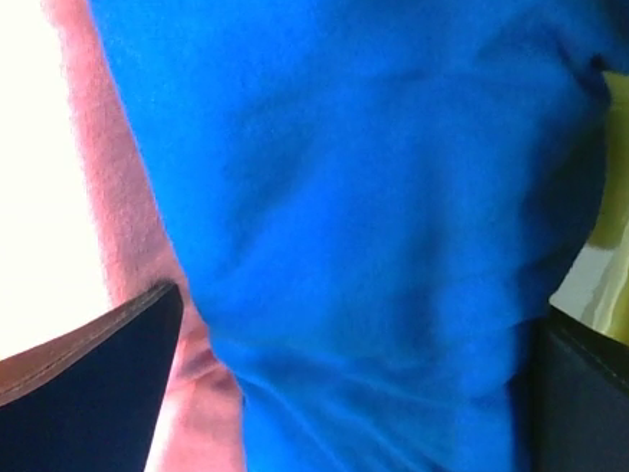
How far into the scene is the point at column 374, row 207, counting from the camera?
10.7 cm
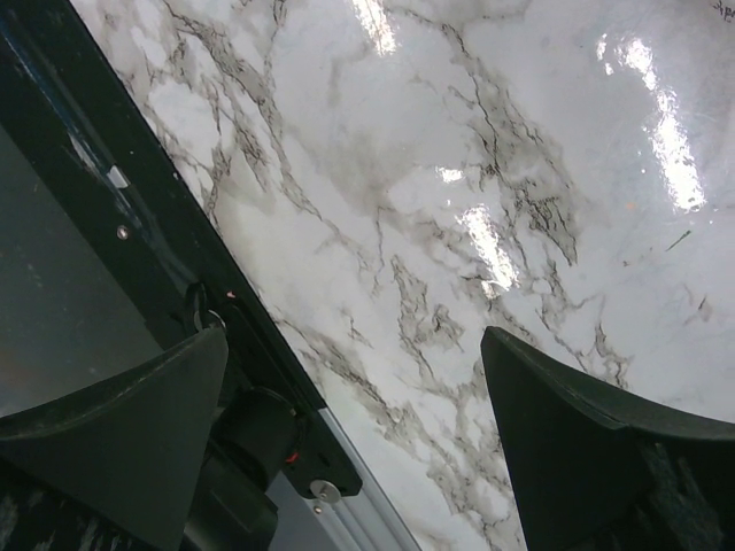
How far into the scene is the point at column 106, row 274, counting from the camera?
37.7 cm
